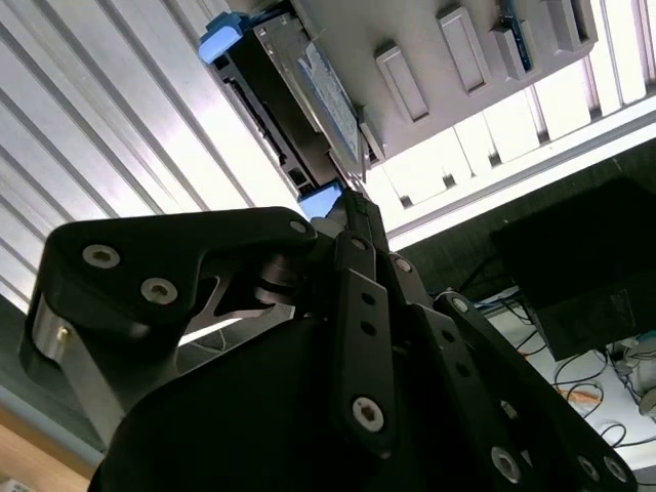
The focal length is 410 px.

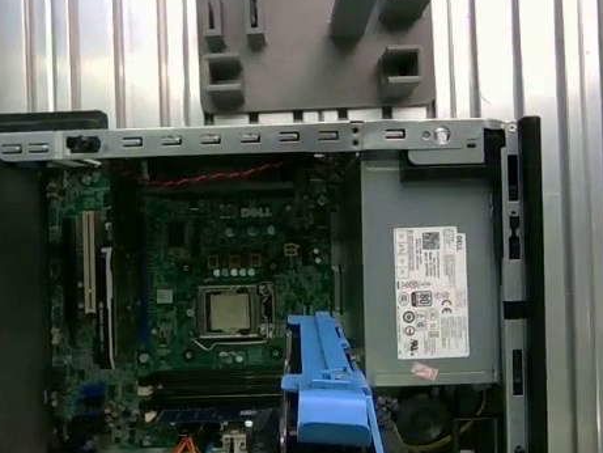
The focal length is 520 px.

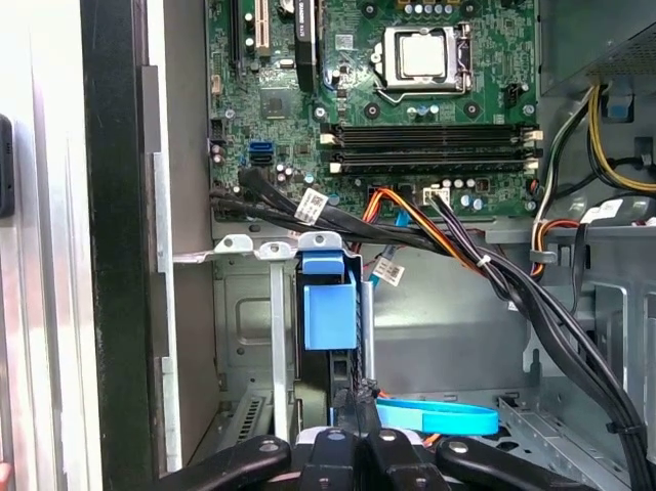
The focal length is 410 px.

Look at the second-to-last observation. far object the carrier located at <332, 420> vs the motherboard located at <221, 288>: The motherboard.
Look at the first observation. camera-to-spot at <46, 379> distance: 8 centimetres.
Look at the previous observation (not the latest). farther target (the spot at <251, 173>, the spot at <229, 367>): The spot at <229, 367>.
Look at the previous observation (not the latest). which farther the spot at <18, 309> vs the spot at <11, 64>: The spot at <11, 64>.
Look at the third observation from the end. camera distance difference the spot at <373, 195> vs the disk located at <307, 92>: 17 centimetres.
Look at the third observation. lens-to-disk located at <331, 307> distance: 16 centimetres.
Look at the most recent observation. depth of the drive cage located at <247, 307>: 32 centimetres.
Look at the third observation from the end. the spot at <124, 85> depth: 31 centimetres.
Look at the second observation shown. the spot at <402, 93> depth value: 44 centimetres.
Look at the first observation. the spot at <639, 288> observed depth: 95 centimetres.
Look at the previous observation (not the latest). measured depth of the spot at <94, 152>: 29 centimetres.
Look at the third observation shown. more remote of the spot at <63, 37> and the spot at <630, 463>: The spot at <63, 37>.
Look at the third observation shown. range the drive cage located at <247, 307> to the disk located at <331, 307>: 17 centimetres.
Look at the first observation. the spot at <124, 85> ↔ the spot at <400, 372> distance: 31 centimetres.
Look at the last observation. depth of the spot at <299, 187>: 30 centimetres.
